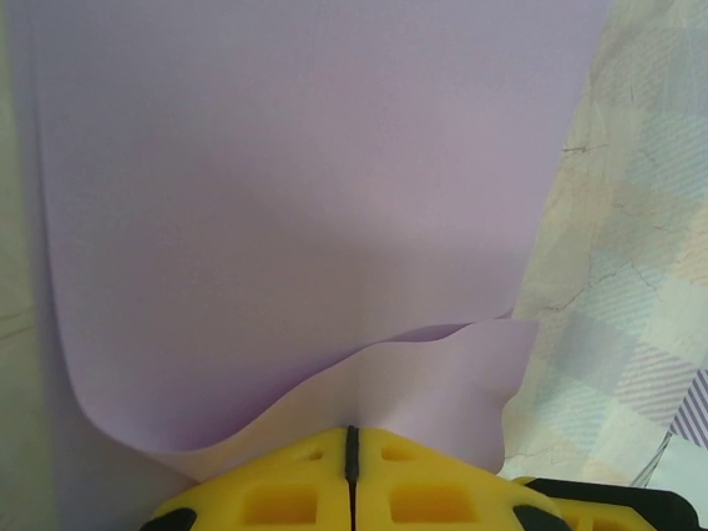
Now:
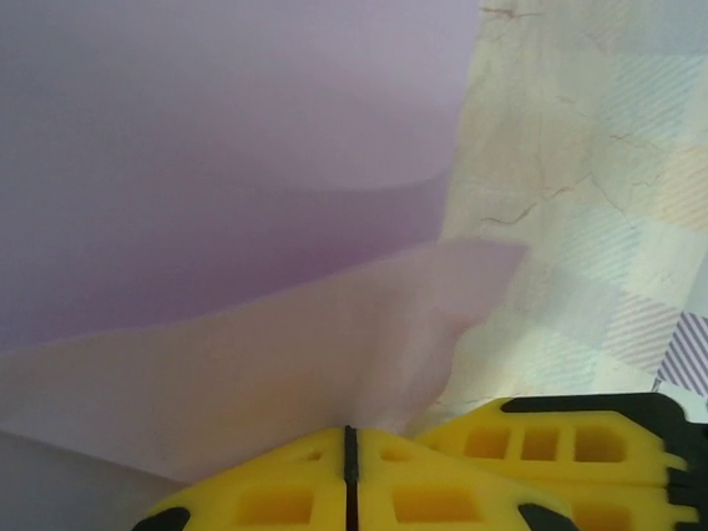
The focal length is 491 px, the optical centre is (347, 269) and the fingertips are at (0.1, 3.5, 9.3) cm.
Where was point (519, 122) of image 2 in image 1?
[578, 229]
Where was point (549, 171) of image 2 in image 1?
[596, 263]
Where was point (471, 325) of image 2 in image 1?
[509, 397]
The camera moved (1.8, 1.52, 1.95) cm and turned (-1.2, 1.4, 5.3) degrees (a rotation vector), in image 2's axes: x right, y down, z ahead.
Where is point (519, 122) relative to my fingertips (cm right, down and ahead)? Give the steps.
In image 1: (578, 229)
Lens distortion: small
With the camera's turn undone = (578, 229) rotated by (1.2, -1.4, -5.3) degrees = (559, 199)
Parallax in y = 199 - 122 = 77 px
Pixels from centre = 199 - 269 = -70 px
Depth = (focal length * move down - pixels from centre * move ahead) / parallax = (491 * 1.52 - (-70) * 1.95) / 77 = (746.32 - (-136.5)) / 77 = 882.82 / 77 = 11.5 cm
Right of the camera = (x - centre x) * depth / focal length = (519 - 347) * 11.5 / 491 = 4.0 cm
Down from the camera = (y - centre y) * depth / focal length = (122 - 269) * 11.5 / 491 = -3.4 cm
Offset = (right, down, depth) - fingertips = (4.0, -3.4, 11.5) - (0.1, 3.5, 9.3) = (3.9, -6.9, 2.2) cm
Between the fingers? no
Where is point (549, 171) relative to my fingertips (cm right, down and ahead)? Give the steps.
In image 1: (596, 263)
Lens distortion: small
With the camera's turn undone = (596, 263) rotated by (1.2, -1.4, -5.3) degrees = (579, 231)
Parallax in y = 231 - 171 = 60 px
Pixels from centre = 231 - 269 = -38 px
Depth = (focal length * move down - pixels from centre * move ahead) / parallax = (491 * 1.52 - (-38) * 1.95) / 60 = (746.32 - (-74.1)) / 60 = 820.42 / 60 = 13.7 cm
Right of the camera = (x - centre x) * depth / focal length = (549 - 347) * 13.7 / 491 = 5.6 cm
Down from the camera = (y - centre y) * depth / focal length = (171 - 269) * 13.7 / 491 = -2.7 cm
Offset = (right, down, depth) - fingertips = (5.6, -2.7, 13.7) - (0.1, 3.5, 9.3) = (5.5, -6.2, 4.4) cm
Between the fingers? no
